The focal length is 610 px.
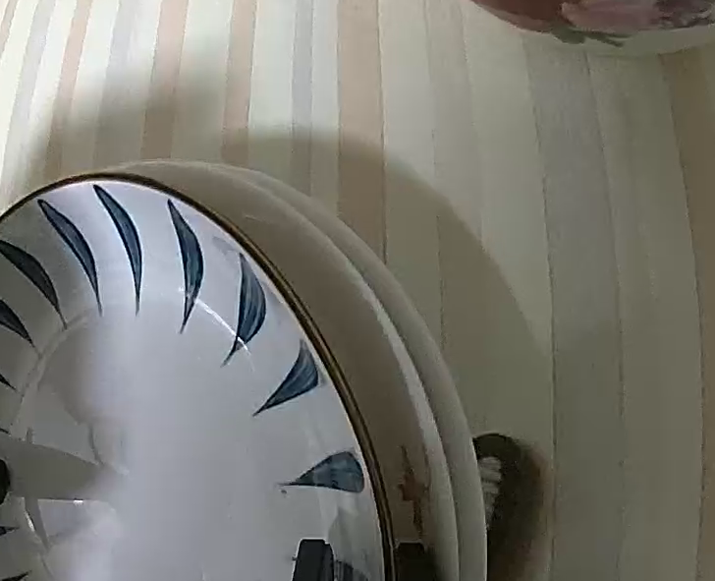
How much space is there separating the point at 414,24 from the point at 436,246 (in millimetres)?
74

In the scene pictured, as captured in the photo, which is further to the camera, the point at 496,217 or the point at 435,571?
the point at 496,217

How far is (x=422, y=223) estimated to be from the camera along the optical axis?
0.536 feet

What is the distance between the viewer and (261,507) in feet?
0.464

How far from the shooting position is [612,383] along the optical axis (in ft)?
0.445

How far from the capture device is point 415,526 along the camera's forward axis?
10.4cm

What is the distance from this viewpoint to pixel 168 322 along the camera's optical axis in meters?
0.158

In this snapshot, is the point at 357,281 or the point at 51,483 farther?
the point at 51,483

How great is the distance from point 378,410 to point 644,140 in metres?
0.101

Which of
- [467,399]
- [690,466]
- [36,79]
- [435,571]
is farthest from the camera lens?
[36,79]

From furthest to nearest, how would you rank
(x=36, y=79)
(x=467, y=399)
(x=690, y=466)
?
(x=36, y=79), (x=467, y=399), (x=690, y=466)

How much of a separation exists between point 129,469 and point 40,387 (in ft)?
0.146

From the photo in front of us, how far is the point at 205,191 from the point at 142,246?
3.3 cm

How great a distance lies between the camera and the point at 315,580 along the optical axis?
0.314 feet

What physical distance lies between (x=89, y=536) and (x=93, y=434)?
33mm

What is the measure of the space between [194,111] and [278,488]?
5.37 inches

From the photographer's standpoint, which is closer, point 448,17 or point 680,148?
point 680,148

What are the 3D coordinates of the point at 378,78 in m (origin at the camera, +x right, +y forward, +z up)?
(0.006, 0.177, 0.066)

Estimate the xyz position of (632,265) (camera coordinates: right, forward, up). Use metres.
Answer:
(0.068, 0.139, 0.008)

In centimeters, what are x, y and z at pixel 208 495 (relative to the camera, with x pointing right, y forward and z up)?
(-4.0, 14.9, -5.3)

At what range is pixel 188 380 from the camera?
0.154 meters

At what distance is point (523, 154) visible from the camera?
155 millimetres

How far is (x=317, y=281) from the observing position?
120 mm
